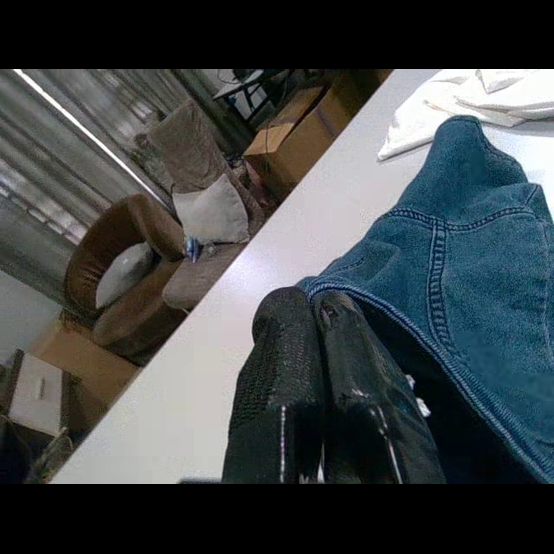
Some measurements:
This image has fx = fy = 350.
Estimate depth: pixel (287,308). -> around 0.081m
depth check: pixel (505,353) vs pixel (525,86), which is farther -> pixel (525,86)
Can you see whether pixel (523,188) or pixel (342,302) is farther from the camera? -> pixel (523,188)
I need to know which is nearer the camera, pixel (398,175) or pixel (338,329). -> pixel (338,329)
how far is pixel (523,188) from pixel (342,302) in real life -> around 0.254m
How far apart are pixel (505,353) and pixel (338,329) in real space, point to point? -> around 0.161m
